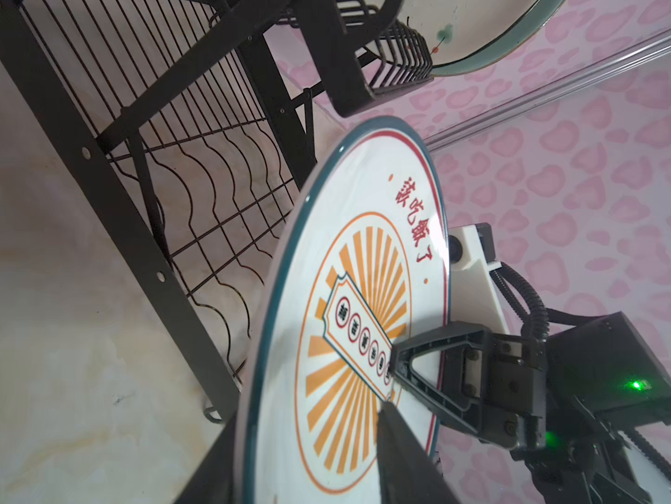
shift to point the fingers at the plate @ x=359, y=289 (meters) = right: 0.020 and up: 0.006
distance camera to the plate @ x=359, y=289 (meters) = 0.141
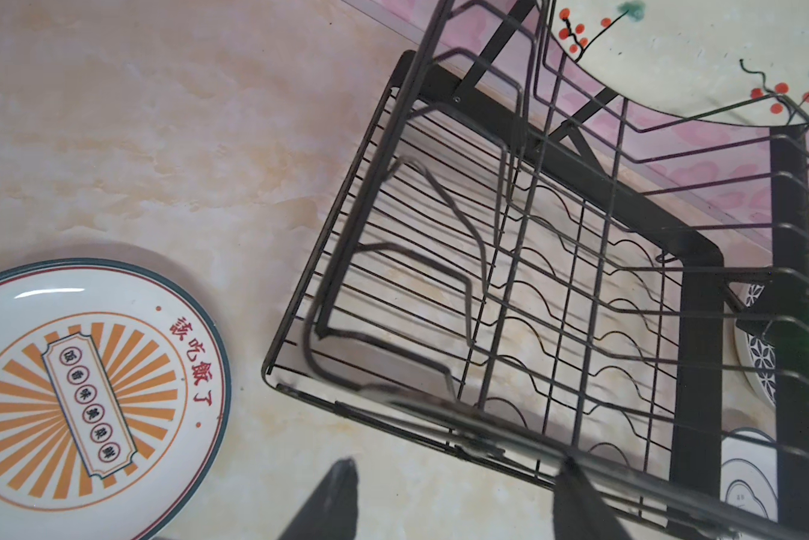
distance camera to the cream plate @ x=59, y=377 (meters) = 0.258
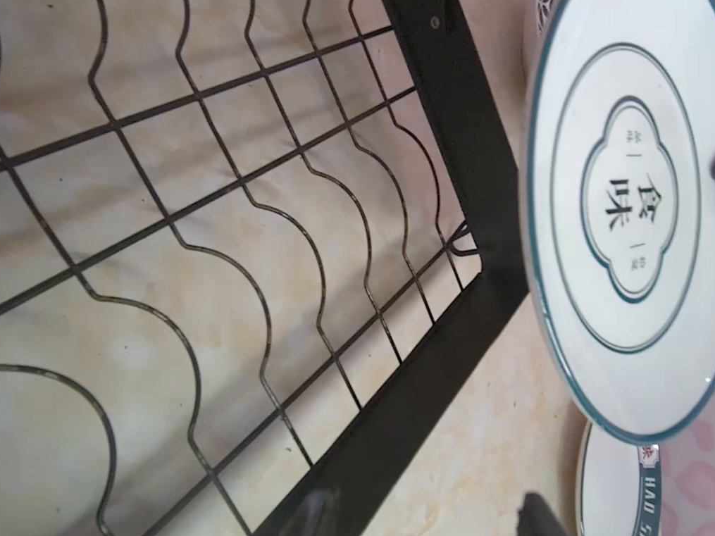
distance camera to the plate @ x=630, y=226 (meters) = 0.215
